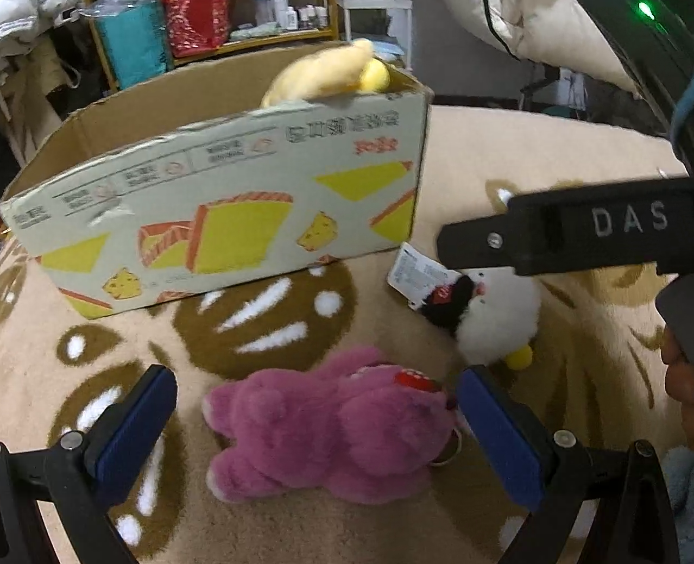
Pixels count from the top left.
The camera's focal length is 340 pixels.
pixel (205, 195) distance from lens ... 15.0cm
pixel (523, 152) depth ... 32.6cm
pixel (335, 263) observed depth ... 22.4cm
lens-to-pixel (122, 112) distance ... 20.7cm
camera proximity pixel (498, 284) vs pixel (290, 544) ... pixel (290, 544)
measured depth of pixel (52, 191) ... 11.0cm
